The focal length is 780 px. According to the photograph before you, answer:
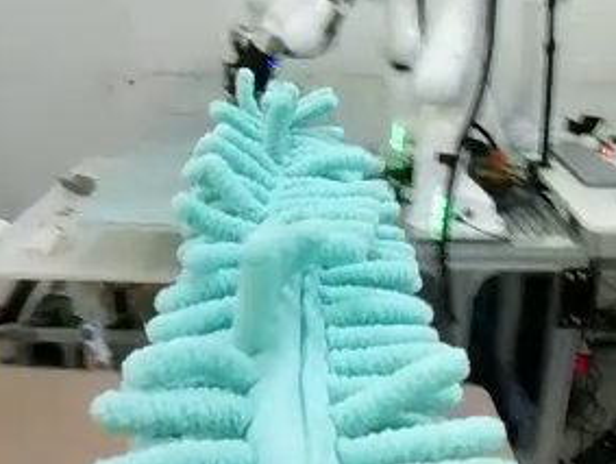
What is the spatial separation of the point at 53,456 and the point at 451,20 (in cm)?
123.1

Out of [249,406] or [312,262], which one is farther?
[312,262]

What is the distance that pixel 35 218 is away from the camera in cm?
200.2

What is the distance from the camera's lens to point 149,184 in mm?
1888

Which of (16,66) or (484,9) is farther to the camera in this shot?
(16,66)

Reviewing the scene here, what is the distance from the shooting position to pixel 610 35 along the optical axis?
311.0 cm

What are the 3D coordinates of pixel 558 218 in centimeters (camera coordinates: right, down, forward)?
(60.6, -3.6, 183.5)

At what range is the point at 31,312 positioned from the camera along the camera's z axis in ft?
8.479

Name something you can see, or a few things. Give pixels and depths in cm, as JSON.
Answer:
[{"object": "duster", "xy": [294, 393], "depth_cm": 10.6}]

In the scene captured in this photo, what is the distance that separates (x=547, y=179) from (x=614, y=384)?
2.759 feet

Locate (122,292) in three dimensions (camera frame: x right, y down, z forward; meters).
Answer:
(-0.593, 0.193, 2.464)

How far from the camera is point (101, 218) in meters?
1.666

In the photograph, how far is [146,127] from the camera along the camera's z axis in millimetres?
3251

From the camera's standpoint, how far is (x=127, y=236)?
1.889 m

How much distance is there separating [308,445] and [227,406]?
0.014 metres

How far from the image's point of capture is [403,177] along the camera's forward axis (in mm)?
2064

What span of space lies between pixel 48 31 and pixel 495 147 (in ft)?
6.335

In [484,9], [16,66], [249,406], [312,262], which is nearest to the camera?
[249,406]
